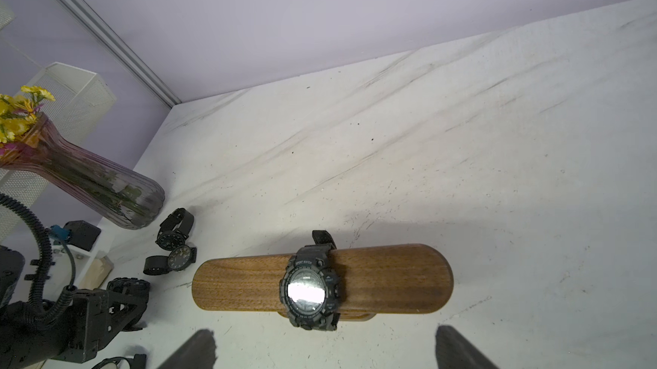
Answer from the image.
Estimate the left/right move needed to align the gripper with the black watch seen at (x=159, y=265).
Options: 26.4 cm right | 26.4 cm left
26.4 cm left
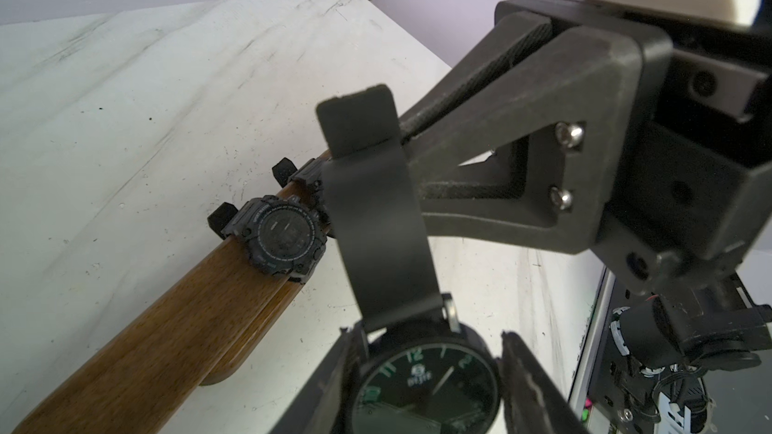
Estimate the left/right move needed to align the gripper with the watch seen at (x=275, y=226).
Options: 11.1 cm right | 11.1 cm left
11.1 cm left
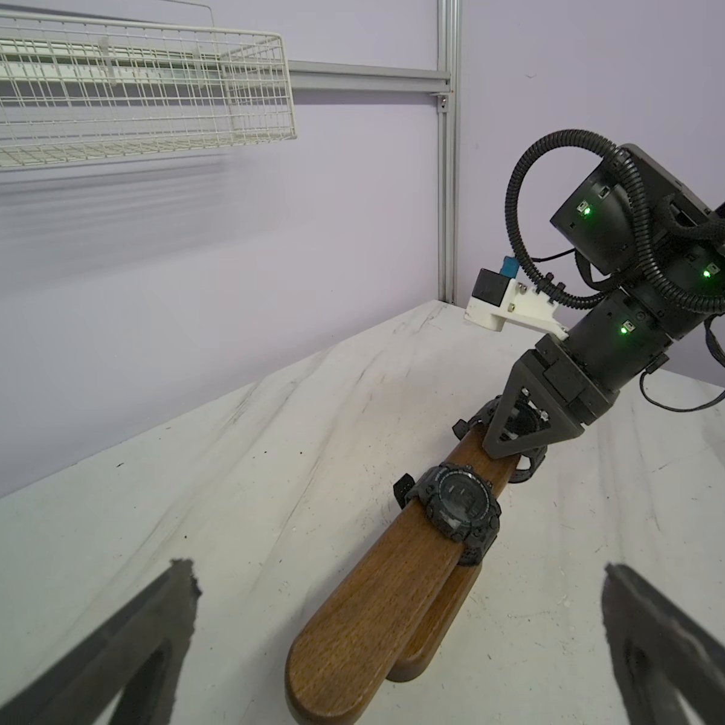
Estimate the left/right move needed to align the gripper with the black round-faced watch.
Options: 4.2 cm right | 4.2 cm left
4.2 cm right
